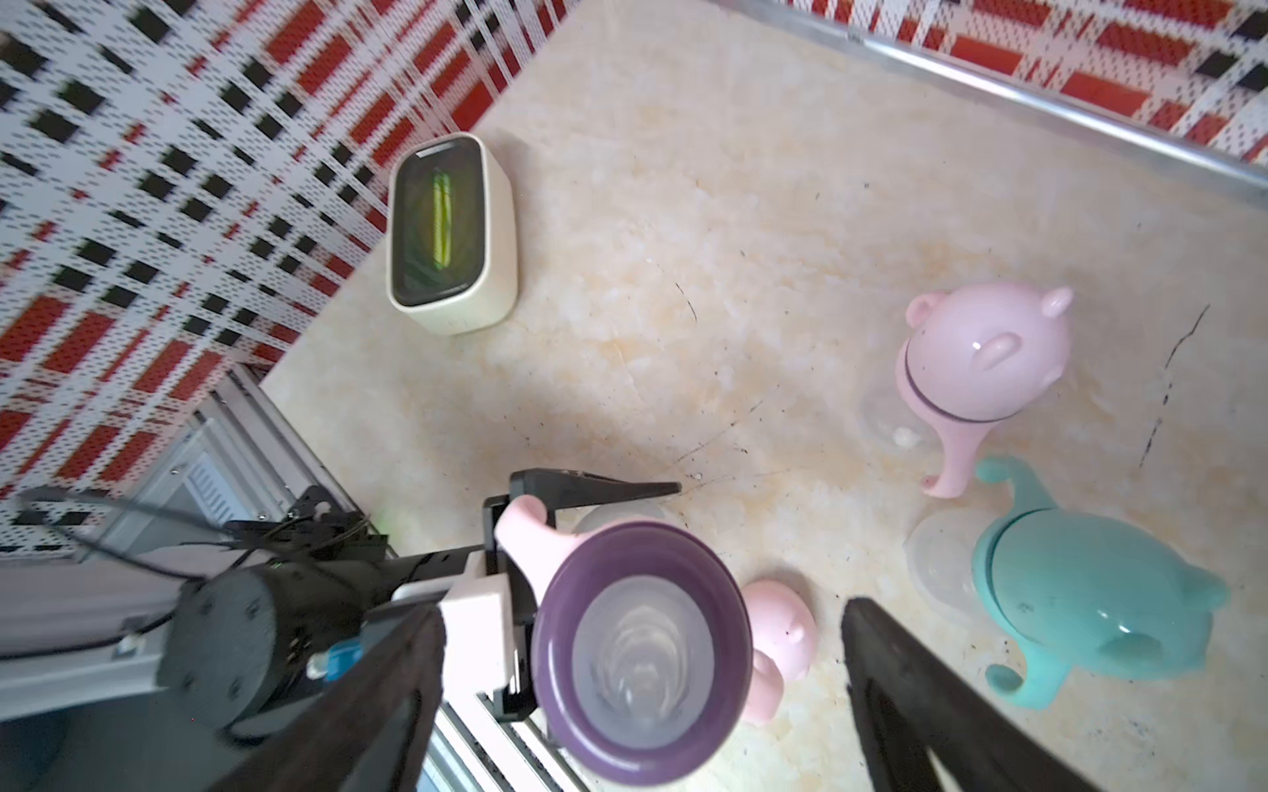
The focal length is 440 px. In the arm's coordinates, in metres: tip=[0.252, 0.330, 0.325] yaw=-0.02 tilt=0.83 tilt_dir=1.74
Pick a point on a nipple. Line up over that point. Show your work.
Nipple: at (641, 652)
Where the gripper would land: (660, 626)
Error right in the image ≈ -0.005 m
Error up in the image ≈ -0.006 m
Image right, in the arm's axes = (cos(yaw), sin(yaw)) = (cos(-0.02), sin(-0.02)) = (1.000, -0.020)
Image up, in the arm's axes = (-sin(yaw), cos(yaw)) = (0.020, 1.000)
Move = error right × image right + error up × image up = -0.005 × (1.000, -0.020) + (-0.006) × (0.020, 1.000) = (-0.005, -0.006) m
New position = tip + move = (0.252, 0.330) + (-0.005, -0.006) = (0.247, 0.324) m
Length of the move = √((-0.005)² + (-0.006)²) = 0.008 m
Lined up before the move (within 0.02 m)? 0.008 < 0.02, so yes
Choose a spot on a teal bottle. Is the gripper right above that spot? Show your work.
Teal bottle: at (1091, 602)
Where the gripper would land: (660, 626)
Error right in the image ≈ 0.170 m
Error up in the image ≈ 0.002 m
Image right, in the arm's axes = (cos(yaw), sin(yaw)) = (cos(-0.02), sin(-0.02)) = (1.000, -0.020)
Image up, in the arm's axes = (-sin(yaw), cos(yaw)) = (0.020, 1.000)
Move = error right × image right + error up × image up = 0.170 × (1.000, -0.020) + 0.002 × (0.020, 1.000) = (0.170, -0.001) m
New position = tip + move = (0.252, 0.330) + (0.170, -0.001) = (0.422, 0.329) m
Length of the move = √(0.170² + (-0.001)²) = 0.170 m
Lined up (within 0.02 m)? 0.170 ≥ 0.02, so no
